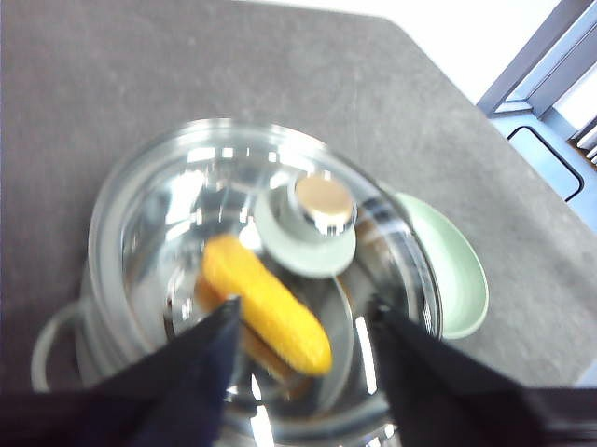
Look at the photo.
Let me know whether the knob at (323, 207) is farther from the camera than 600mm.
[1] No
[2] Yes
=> [1]
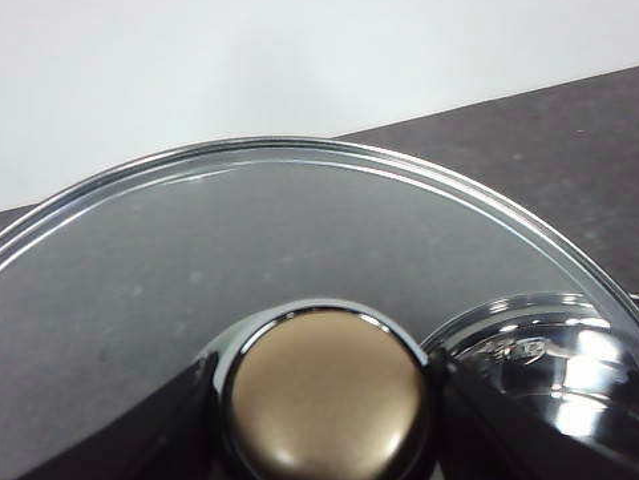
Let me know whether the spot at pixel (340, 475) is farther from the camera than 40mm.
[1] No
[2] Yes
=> [2]
